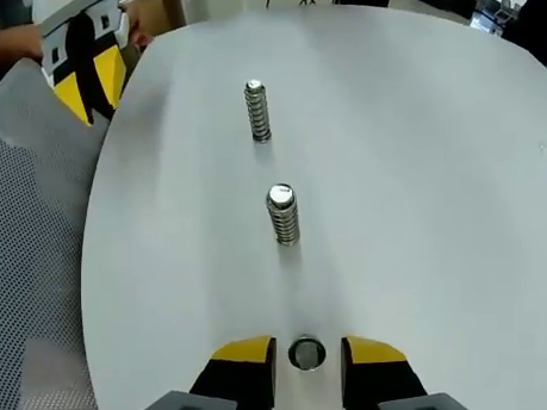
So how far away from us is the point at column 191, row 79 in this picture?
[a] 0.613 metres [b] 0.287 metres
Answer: [b] 0.287 metres
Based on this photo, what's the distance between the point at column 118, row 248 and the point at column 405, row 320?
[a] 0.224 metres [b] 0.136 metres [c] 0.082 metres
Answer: [a] 0.224 metres
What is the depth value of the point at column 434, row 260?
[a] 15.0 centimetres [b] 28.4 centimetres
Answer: [a] 15.0 centimetres
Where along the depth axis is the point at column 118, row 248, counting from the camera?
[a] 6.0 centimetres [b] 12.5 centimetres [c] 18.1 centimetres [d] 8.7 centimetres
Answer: [c] 18.1 centimetres
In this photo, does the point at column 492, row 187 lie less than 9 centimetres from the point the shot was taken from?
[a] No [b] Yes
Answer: [a] No
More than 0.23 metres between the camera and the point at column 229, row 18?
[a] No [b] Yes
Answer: [b] Yes
